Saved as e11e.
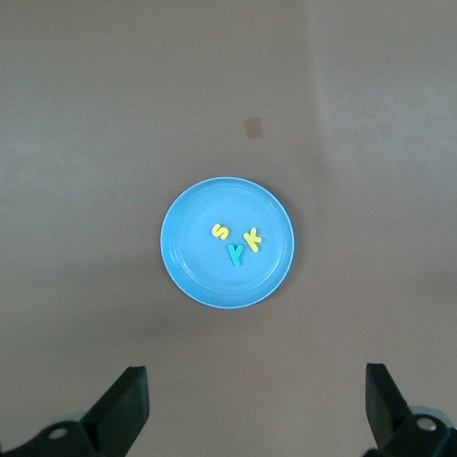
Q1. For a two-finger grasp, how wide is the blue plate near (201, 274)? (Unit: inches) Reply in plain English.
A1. About 7.8 in across.

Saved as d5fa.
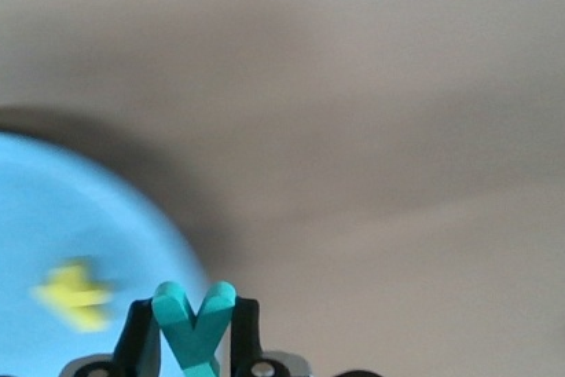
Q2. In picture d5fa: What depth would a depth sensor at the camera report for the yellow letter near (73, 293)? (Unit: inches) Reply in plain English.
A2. Approximately 9.5 in.

